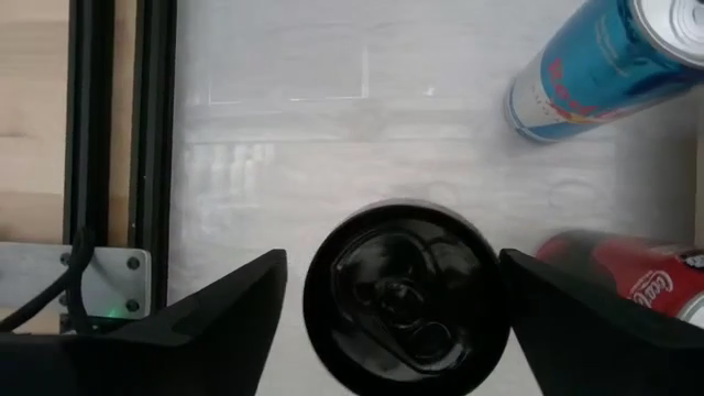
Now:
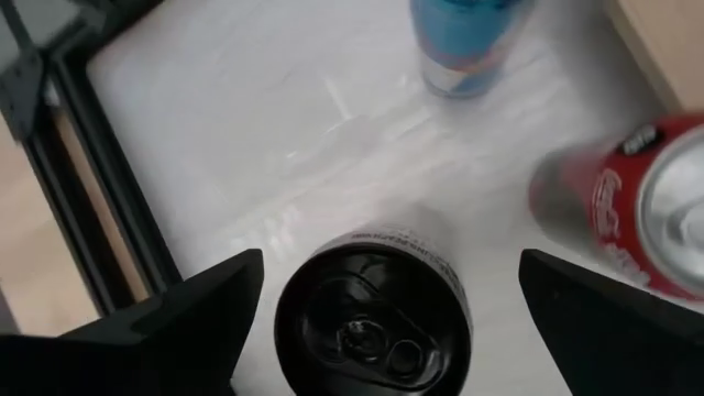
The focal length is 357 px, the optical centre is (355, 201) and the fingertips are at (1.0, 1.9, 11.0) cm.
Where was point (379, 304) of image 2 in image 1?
[434, 280]
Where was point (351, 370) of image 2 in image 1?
[372, 328]
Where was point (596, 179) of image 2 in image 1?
[644, 274]
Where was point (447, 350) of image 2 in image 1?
[468, 347]
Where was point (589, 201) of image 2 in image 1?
[626, 288]
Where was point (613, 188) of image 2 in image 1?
[661, 288]
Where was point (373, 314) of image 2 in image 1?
[421, 285]
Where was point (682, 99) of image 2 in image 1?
out of view
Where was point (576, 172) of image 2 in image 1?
[617, 258]
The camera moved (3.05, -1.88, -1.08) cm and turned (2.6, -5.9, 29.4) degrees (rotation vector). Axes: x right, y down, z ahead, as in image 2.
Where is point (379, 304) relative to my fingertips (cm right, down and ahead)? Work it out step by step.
In image 1: (434, 280)
Lens distortion: small
Corrected for the turn = (434, 280) rotated by (-2.6, 5.9, -29.4) degrees = (507, 239)
Disparity in x = 507 - 379 = 128 px
Pixels from centre = 507 - 355 = 152 px
Depth = (focal length · move right - pixels from centre · move ahead) / disparity = (357 · 3.05 - 152 · (-1.08)) / 128 = (1088.85 - (-164.16)) / 128 = 1253.01 / 128 = 9.8 cm
Right of the camera = (x - centre x) · depth / focal length = (379 - 355) · 9.8 / 357 = 0.7 cm
Down from the camera = (y - centre y) · depth / focal length = (304 - 201) · 9.8 / 357 = 2.8 cm
From the fingertips = (right, down, depth) - fingertips = (0.7, 2.8, 9.8) - (1.0, 1.9, 11.0) = (-0.3, 0.9, -1.2) cm
Between the fingers? yes
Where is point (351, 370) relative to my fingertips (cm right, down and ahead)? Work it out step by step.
In image 1: (372, 328)
Lens distortion: small
Corrected for the turn = (372, 328) rotated by (-2.6, 5.9, -29.4) degrees = (475, 313)
Disparity in x = 475 - 351 = 124 px
Pixels from centre = 475 - 355 = 120 px
Depth = (focal length · move right - pixels from centre · move ahead) / disparity = (357 · 3.05 - 120 · (-1.08)) / 124 = (1088.85 - (-129.6)) / 124 = 1218.45 / 124 = 9.8 cm
Right of the camera = (x - centre x) · depth / focal length = (351 - 355) · 9.8 / 357 = -0.1 cm
Down from the camera = (y - centre y) · depth / focal length = (370 - 201) · 9.8 / 357 = 4.6 cm
From the fingertips = (right, down, depth) - fingertips = (-0.1, 4.6, 9.8) - (1.0, 1.9, 11.0) = (-1.1, 2.7, -1.2) cm
Between the fingers? no
